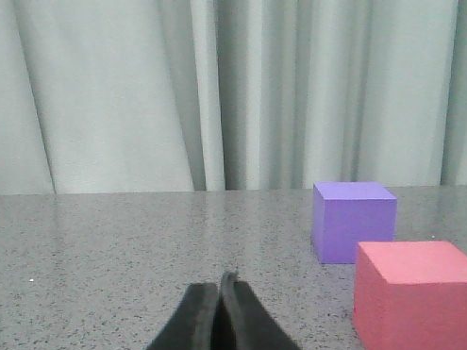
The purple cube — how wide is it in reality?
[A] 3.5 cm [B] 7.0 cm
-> B
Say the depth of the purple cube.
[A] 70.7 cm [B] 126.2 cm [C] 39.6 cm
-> C
